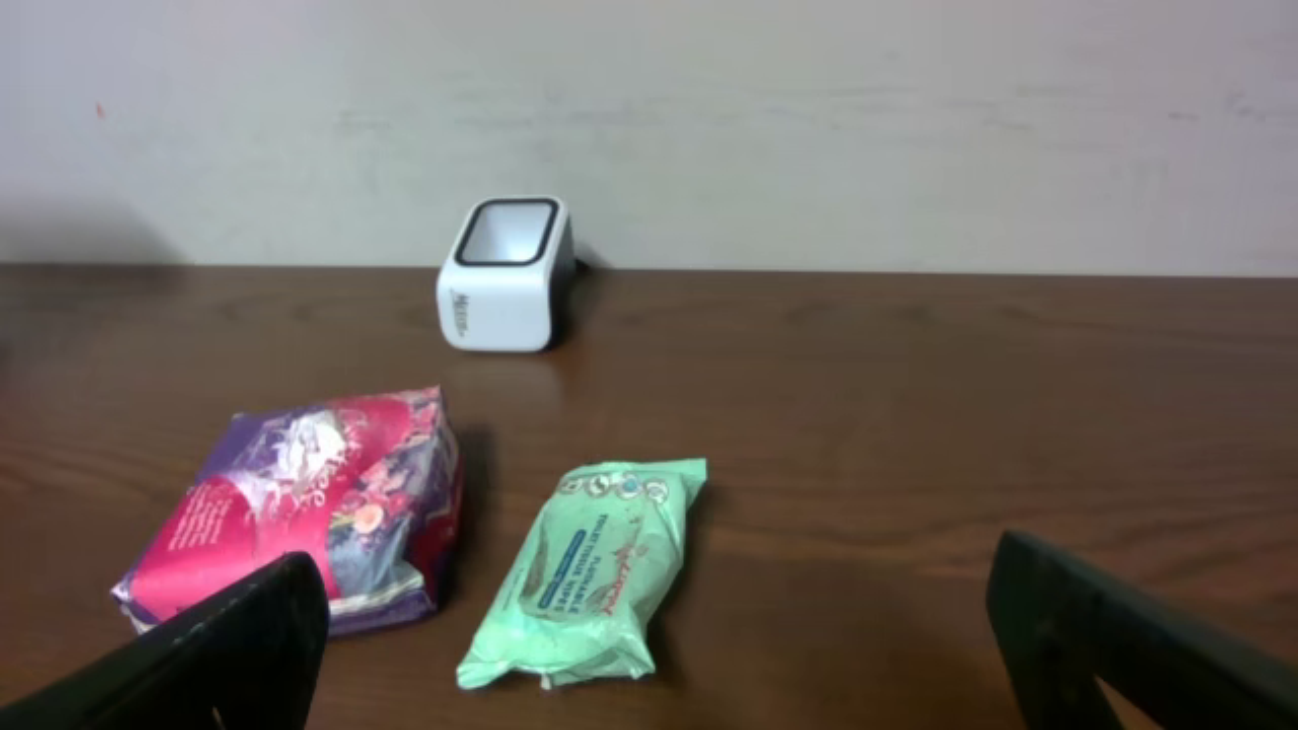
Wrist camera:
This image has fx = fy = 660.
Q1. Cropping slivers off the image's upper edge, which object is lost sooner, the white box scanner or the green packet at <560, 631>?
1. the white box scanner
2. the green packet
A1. 1

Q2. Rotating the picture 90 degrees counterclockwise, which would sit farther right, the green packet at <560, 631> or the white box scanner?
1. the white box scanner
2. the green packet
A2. 2

